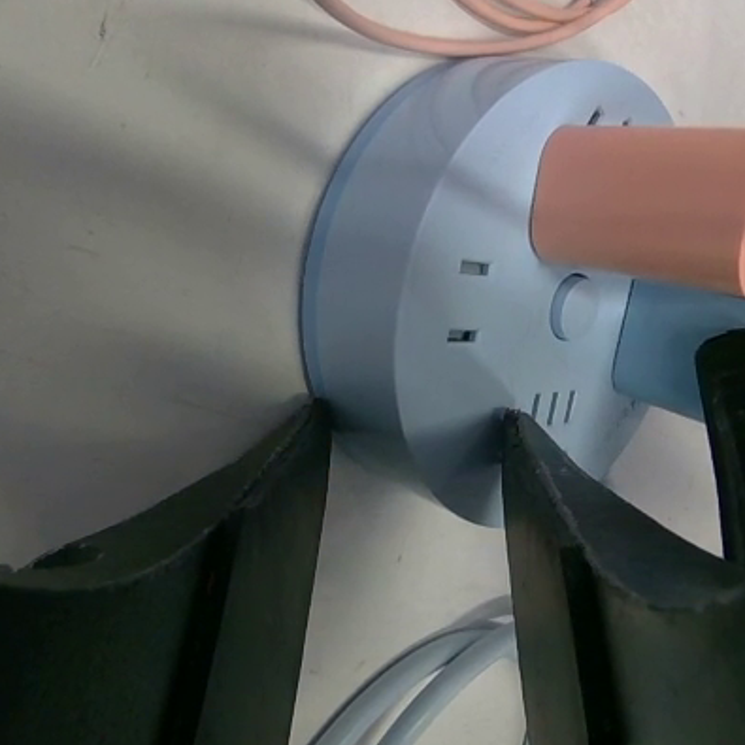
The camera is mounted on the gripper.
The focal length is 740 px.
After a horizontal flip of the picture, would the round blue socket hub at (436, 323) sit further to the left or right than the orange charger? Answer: right
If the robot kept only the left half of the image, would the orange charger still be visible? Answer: no
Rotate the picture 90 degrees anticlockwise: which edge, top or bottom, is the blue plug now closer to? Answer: top
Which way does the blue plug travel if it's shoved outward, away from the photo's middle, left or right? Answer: right
